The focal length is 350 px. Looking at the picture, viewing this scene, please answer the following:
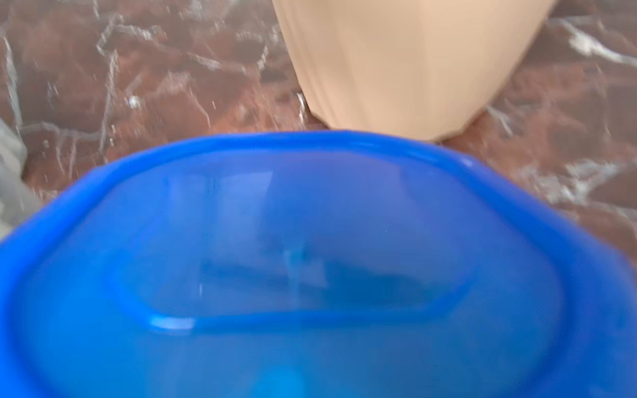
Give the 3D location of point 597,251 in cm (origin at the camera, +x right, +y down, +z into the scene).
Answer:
(15.2, 2.6, 20.7)

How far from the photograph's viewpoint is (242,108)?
0.945 feet

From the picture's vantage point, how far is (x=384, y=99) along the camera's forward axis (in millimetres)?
216

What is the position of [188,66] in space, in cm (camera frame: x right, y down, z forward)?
(-12.8, -12.1, 32.4)

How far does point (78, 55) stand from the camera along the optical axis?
0.345 m

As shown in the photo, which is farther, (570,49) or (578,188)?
(570,49)

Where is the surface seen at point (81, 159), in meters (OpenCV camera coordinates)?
(-0.193, -0.030, 0.265)

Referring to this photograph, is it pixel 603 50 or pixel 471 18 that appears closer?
pixel 471 18

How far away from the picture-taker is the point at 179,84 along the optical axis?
310 millimetres

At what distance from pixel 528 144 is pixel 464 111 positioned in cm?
5.5

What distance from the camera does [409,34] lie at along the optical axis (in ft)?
0.569

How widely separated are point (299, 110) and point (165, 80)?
13.8 cm

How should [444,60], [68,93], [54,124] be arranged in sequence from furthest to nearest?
[68,93]
[54,124]
[444,60]

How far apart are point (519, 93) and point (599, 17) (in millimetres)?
133

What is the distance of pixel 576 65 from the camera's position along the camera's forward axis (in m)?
0.296

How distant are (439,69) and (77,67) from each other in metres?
0.352

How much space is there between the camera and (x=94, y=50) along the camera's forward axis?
350 mm

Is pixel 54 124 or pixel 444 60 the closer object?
pixel 444 60

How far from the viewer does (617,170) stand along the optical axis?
240 millimetres

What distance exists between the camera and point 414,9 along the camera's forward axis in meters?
0.162

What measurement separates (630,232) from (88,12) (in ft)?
1.800

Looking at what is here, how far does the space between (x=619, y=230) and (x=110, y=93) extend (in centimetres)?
39.5

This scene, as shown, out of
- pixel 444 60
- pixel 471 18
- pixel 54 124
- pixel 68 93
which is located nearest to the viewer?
pixel 471 18
